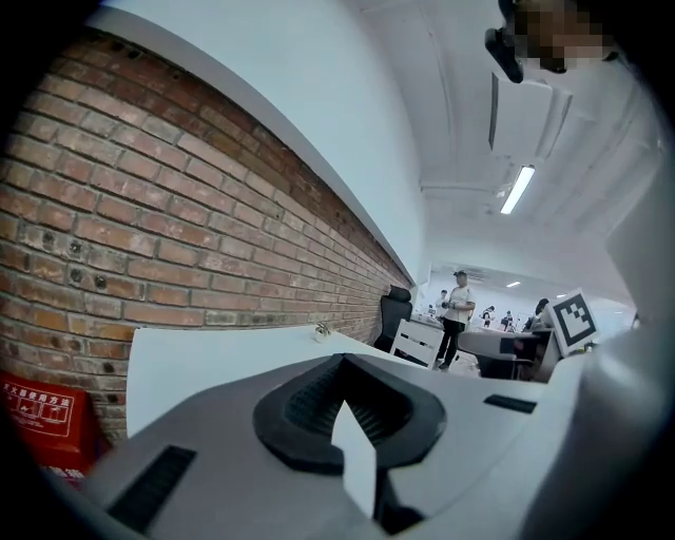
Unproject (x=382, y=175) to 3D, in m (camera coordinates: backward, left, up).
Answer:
(-0.931, -0.283, 0.632)

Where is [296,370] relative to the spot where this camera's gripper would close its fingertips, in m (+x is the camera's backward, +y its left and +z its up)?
(0.023, 0.034, -0.008)

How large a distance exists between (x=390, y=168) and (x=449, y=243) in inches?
109.60

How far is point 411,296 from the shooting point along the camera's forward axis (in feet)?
10.793

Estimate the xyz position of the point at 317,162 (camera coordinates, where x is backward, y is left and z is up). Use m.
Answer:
(-0.538, 0.081, 0.418)

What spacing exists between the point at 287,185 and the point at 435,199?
126.08 inches

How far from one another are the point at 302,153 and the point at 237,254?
428 mm

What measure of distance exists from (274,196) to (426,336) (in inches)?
47.29

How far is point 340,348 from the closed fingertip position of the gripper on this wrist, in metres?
0.556

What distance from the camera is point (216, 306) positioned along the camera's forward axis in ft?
1.380

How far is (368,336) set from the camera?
1.606 meters

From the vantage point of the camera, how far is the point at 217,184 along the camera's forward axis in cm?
36.3

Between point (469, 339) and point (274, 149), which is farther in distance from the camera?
point (274, 149)

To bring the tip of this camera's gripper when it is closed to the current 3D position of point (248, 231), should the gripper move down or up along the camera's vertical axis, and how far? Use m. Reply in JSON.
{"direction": "up", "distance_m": 0.187}

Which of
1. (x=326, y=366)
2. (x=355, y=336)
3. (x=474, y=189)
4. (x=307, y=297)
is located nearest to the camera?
(x=326, y=366)

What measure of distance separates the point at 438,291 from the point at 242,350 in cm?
694.2

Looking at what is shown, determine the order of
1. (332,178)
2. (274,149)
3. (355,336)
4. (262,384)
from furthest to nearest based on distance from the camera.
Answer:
(355,336) → (332,178) → (274,149) → (262,384)

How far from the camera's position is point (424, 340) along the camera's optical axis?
0.978m

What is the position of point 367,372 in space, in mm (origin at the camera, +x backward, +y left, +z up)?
(-81, -16, -58)

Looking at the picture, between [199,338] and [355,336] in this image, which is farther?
[355,336]

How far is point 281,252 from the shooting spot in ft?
1.971

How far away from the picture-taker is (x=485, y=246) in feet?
8.450

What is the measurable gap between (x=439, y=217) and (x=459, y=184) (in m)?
1.402

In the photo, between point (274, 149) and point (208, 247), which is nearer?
point (208, 247)

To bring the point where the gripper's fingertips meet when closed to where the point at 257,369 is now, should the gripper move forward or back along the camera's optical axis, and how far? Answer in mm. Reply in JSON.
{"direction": "forward", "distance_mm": 218}

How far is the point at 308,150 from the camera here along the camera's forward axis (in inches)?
18.78

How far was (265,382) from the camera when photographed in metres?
0.068
